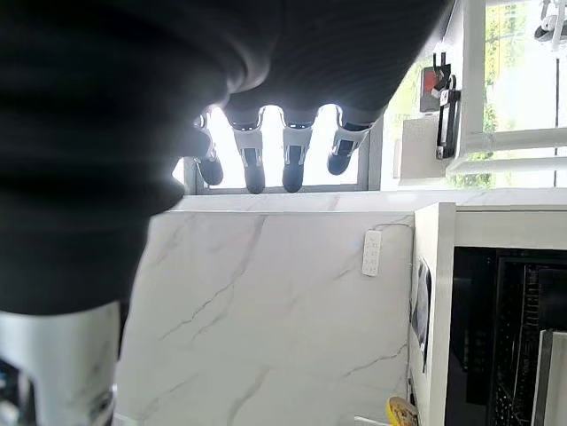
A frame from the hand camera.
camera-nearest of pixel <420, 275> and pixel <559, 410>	pixel <559, 410>
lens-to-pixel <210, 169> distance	19 centimeters
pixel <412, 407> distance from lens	107 centimeters
